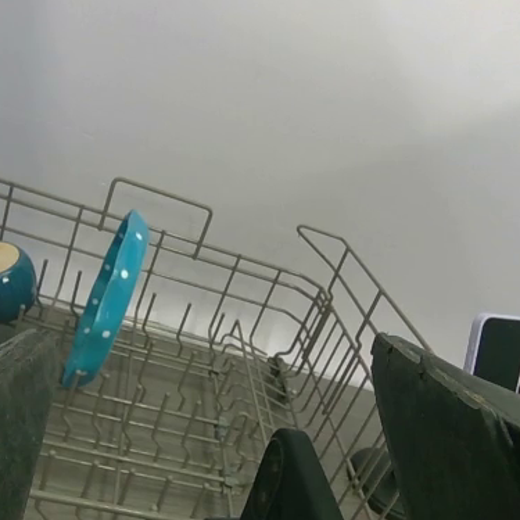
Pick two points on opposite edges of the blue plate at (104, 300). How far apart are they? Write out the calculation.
Real size ≈ 17.7 cm
Edge pixels: (73, 387), (143, 218)
Apparent size = √((143 - 73)² + (387 - 218)²) = 183 px
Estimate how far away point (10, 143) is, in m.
0.686
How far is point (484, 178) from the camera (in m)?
0.757
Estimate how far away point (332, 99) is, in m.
0.691
